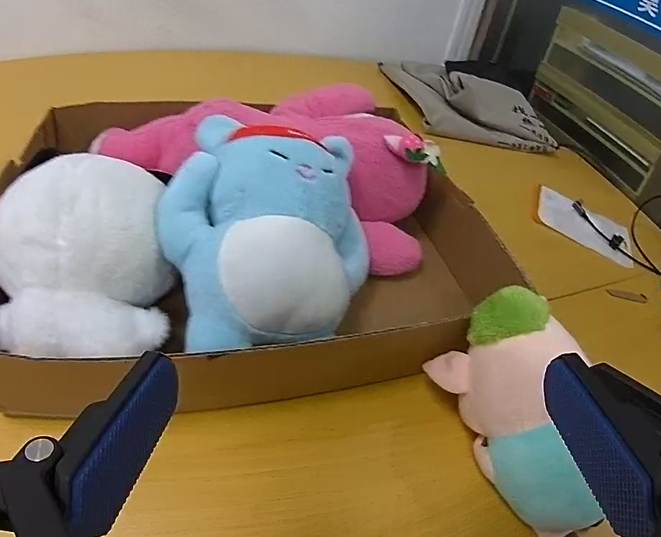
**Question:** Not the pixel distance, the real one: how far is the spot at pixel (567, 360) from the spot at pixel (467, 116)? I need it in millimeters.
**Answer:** 776

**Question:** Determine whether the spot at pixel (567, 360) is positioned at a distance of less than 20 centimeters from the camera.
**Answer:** yes

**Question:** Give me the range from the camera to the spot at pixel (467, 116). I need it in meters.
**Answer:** 0.78

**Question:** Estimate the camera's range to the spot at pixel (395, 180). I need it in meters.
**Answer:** 0.44

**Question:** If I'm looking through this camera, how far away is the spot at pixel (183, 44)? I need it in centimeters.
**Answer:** 85

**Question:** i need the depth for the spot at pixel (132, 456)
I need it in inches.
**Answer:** 3

